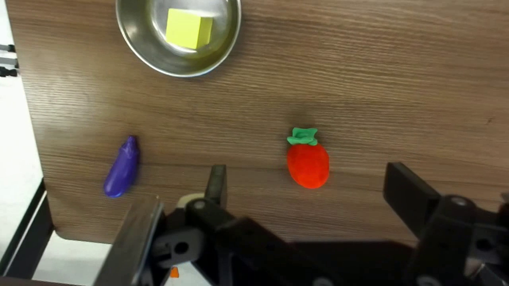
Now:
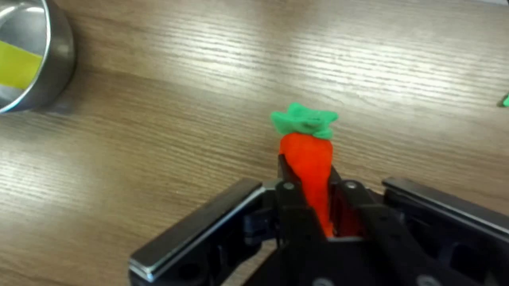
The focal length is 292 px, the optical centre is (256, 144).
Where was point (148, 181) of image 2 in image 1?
[300, 98]
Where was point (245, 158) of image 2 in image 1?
[372, 72]
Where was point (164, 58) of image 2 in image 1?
[303, 0]
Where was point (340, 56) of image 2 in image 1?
out of view
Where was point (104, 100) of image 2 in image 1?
[258, 42]
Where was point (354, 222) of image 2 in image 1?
on the gripper
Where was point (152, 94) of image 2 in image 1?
[297, 32]
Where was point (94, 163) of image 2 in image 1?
[257, 90]
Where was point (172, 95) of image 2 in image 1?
[313, 30]
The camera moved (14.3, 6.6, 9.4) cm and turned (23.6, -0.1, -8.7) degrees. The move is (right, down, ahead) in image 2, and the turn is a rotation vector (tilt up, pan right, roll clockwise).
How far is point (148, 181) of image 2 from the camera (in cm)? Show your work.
Match in image 1: (300, 98)
Lens distortion: small
With the camera's turn undone = (300, 98) rotated by (-23.6, 0.1, 8.7) degrees = (299, 227)
Shift in x = 299 - 148 = 151 px
Pixels from centre = 299 - 256 = 43 px
Depth = (focal length · move right - pixels from centre · move ahead) / shift = (292 · 14.3 - 43 · 9.4) / 151 = (4175.6 - 404.2) / 151 = 3771.4 / 151 = 25.0 cm
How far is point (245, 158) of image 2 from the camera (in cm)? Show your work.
Match in image 1: (372, 72)
Lens distortion: small
With the camera's turn undone = (372, 72) rotated by (-23.6, 0.1, 8.7) degrees = (373, 212)
Shift in x = 373 - 245 = 128 px
Pixels from centre = 373 - 256 = 117 px
Depth = (focal length · move right - pixels from centre · move ahead) / shift = (292 · 14.3 - 117 · 9.4) / 128 = (4175.6 - 1099.8) / 128 = 3075.8 / 128 = 24.0 cm
